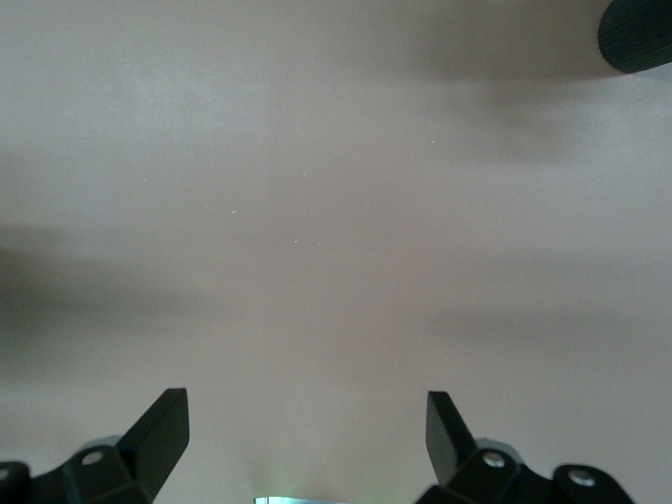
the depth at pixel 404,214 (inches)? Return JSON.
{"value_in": 21.9}
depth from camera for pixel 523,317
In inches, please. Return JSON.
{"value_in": 22.9}
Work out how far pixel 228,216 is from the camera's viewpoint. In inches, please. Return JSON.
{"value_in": 22.5}
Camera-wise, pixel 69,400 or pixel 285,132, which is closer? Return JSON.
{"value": "pixel 285,132"}
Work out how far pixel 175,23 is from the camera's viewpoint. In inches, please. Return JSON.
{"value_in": 20.3}
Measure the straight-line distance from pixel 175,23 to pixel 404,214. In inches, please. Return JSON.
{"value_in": 15.2}
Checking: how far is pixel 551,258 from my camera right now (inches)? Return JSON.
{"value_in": 22.1}
